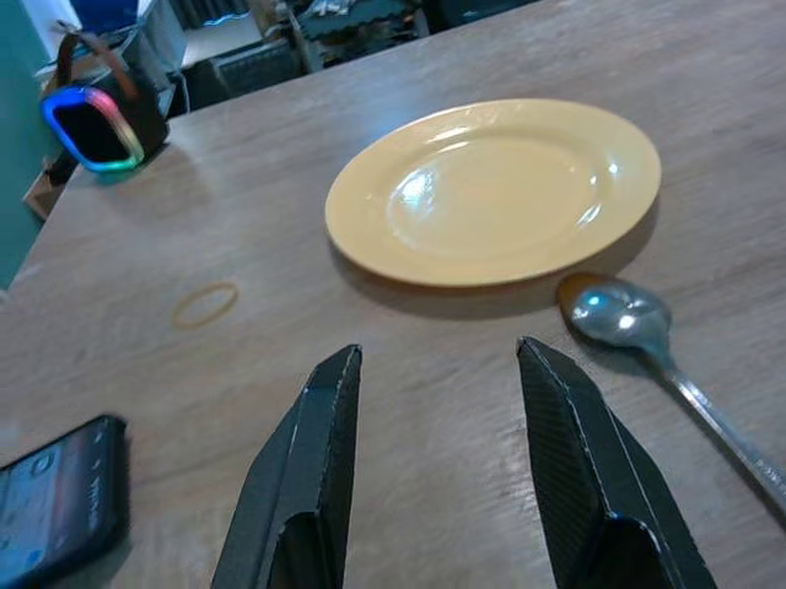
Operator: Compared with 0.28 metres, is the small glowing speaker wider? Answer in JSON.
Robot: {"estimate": false}
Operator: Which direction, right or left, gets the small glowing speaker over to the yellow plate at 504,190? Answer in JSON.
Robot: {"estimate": "right"}
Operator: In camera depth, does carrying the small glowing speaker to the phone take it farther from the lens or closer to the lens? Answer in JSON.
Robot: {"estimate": "closer"}
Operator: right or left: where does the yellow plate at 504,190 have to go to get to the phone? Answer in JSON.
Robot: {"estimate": "left"}
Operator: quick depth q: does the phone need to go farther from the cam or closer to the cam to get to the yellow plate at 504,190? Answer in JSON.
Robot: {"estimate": "farther"}
